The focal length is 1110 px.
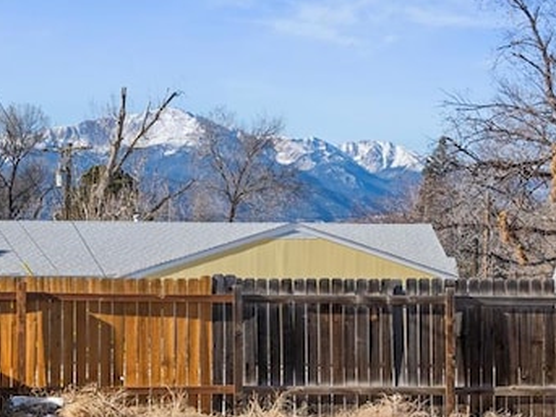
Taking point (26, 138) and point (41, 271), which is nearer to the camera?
point (41, 271)

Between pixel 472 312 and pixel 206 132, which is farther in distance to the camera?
pixel 206 132

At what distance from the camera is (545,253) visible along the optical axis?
25.9 m

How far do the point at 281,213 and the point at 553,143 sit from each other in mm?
43367

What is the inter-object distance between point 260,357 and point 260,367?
11 centimetres

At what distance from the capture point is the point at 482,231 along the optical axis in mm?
26207

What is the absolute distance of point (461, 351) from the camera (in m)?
12.9

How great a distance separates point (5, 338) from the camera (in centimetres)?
1256

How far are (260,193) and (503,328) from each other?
46.9 metres

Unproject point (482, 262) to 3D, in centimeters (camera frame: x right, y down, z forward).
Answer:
(587, 155, 3243)

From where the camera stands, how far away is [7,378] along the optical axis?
12.5 metres

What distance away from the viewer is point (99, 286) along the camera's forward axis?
12.6 meters

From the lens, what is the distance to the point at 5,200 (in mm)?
51265

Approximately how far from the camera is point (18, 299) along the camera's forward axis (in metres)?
12.5

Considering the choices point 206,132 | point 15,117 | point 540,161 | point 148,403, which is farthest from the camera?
point 206,132

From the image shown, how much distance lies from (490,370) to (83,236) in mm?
14478

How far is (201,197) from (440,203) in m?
33.0

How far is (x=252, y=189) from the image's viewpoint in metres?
57.3

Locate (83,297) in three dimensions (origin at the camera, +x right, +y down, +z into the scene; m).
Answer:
(-2.24, 1.03, 12.62)

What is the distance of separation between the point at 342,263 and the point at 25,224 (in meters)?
7.91

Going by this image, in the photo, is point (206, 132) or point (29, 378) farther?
point (206, 132)

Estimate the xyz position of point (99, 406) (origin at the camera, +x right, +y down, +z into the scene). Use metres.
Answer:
(-1.92, 2.13, 11.79)

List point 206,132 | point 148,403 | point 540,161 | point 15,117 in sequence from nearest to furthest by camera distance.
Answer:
point 148,403 < point 540,161 < point 15,117 < point 206,132
